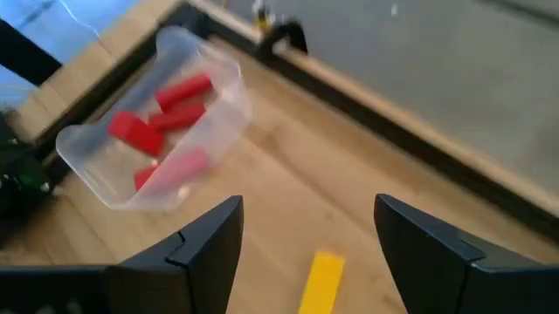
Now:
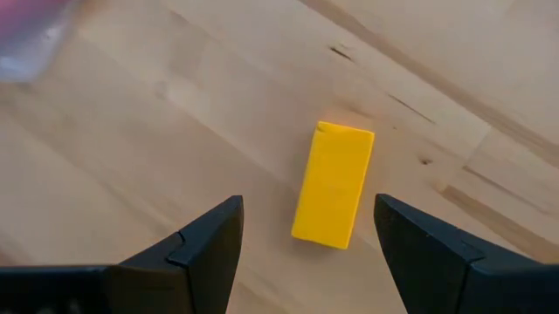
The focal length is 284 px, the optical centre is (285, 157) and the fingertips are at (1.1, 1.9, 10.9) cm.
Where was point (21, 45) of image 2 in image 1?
[168, 193]
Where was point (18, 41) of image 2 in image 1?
[167, 190]
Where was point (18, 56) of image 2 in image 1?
[166, 198]
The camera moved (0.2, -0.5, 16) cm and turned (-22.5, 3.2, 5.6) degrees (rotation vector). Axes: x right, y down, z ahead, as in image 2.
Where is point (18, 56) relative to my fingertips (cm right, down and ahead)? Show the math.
Same point in image 1: (166, 198)
Lens distortion: small
Without the rotation = (166, 198) rotated by (22.5, -3.2, -5.6) degrees = (144, 97)
Parallax in x = 144 − 18 = 126 px
Pixels from centre = 144 − 285 = -141 px
Depth = (focal length × move right − pixels from centre × move ahead) / parallax = (284 × 0.2 − (-141) × 16) / 126 = (56.8 − (-2256)) / 126 = 2312.8 / 126 = 18.4 cm
Right of the camera ≈ -17.5 cm
Down from the camera ≈ -6.7 cm
From the fingertips = (right, down, depth) − fingertips = (-17.5, -6.7, 18.4) − (1.1, 1.9, 10.9) = (-18.6, -8.6, 7.5) cm
Would closing now pinch that exact spot? no
